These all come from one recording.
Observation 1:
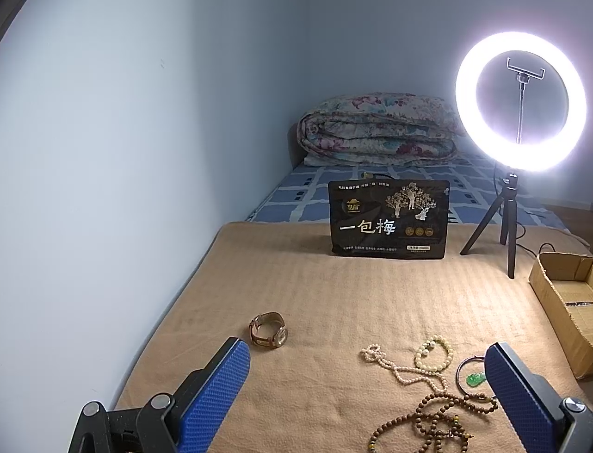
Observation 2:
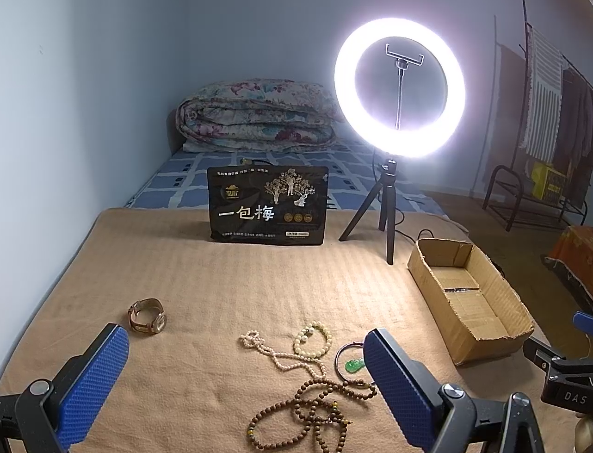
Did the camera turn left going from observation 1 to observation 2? no
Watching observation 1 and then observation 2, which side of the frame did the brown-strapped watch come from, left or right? right
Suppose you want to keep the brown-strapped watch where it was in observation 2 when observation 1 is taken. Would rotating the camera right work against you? no
